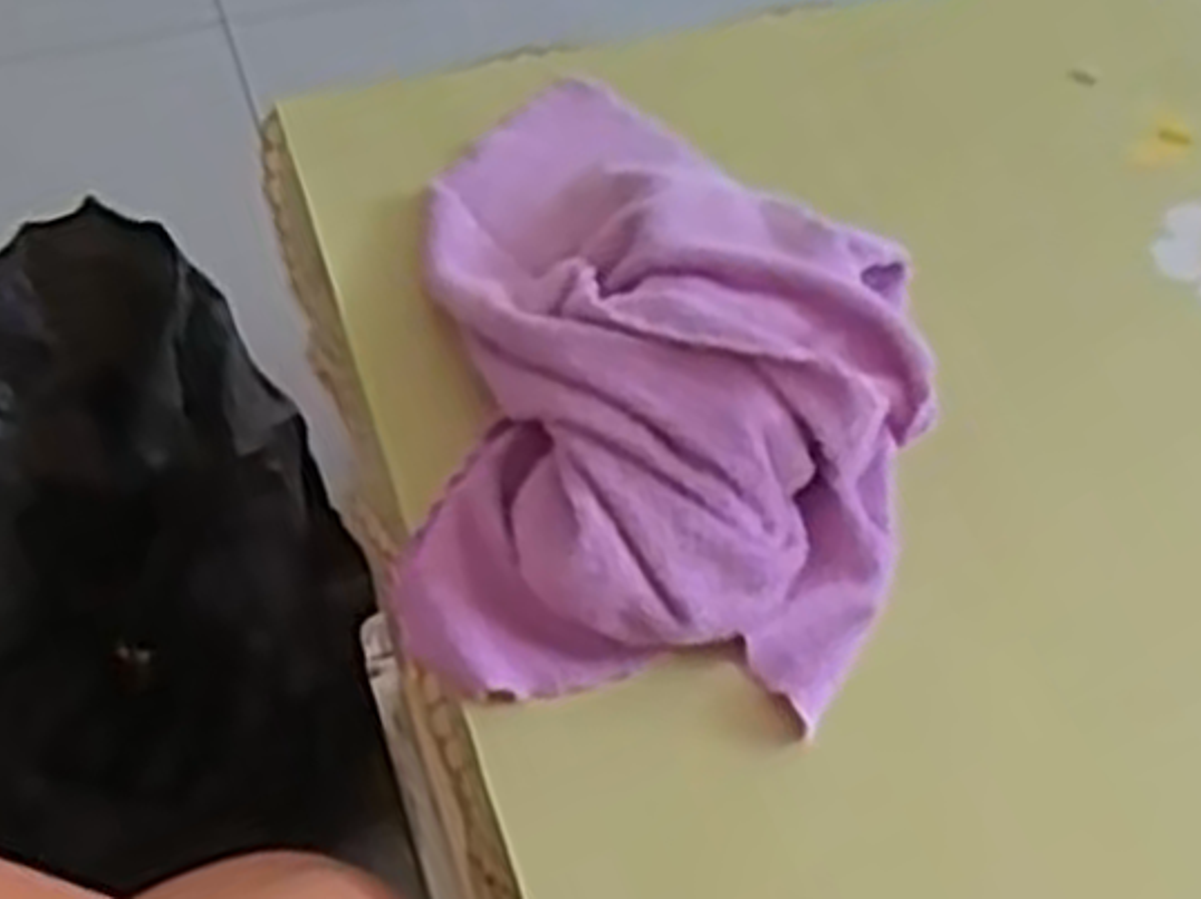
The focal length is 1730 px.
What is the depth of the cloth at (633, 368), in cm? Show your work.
Opposite edges: (579, 81), (579, 692)
Physical size ≈ 20.3 cm
Size in the image = 692 − 81 = 611 px
Distance from the camera = focal length × physical size / size in the image = 1730 × 20.3 / 611 = 57.5 cm
